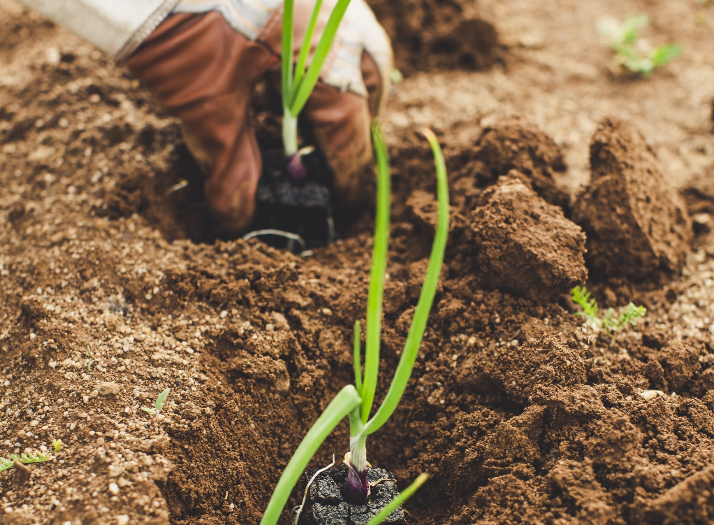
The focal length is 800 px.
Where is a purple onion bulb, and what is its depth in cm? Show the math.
Location: (356, 486)
Opposite edges: (350, 463), (357, 504)
Size in pixels = sqrt((357 - 350)^2 + (504 - 463)^2) = 42 px
Real size: about 1.8 cm
Distance from the camera = focal length * real size / size in pixels = 800 * 1.8 / 42 = 34.3 cm
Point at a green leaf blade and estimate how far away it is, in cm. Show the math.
Location: (424, 297)
Opposite edges: (377, 429), (435, 136)
Size in pixels = sqrt((435 - 377)^2 + (429 - 136)^2) = 299 px
Real size: about 11.4 cm
Distance from the camera = focal length * real size / size in pixels = 800 * 11.4 / 299 = 30.5 cm
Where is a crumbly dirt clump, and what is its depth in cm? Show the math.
Location: (630, 209)
Opposite edges: (607, 118), (649, 277)
Size in pixels = sqrt((649 - 607)^2 + (277 - 118)^2) = 164 px
Real size: about 8.9 cm
Distance from the camera = focal length * real size / size in pixels = 800 * 8.9 / 164 = 43.4 cm
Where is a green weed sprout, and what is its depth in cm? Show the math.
Location: (635, 46)
Opposite edges: (597, 24), (665, 64)
Size in pixels = sqrt((665 - 597)^2 + (64 - 24)^2) = 79 px
Real size: about 6.1 cm
Distance from the camera = focal length * real size / size in pixels = 800 * 6.1 / 79 = 61.8 cm
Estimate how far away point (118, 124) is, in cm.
49.4
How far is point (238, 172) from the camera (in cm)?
44.8
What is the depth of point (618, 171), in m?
0.43
